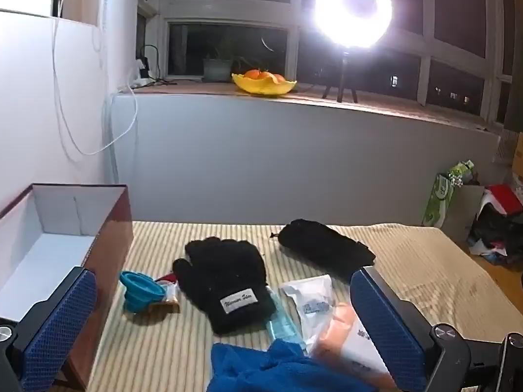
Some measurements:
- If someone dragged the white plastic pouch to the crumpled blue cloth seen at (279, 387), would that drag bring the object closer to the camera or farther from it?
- Closer
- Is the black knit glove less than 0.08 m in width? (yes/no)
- No
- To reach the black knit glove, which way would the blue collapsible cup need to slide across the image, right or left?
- Right
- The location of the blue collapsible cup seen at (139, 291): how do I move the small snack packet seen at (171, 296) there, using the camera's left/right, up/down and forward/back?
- Left by 0.032 m, up by 0.018 m and back by 0.034 m
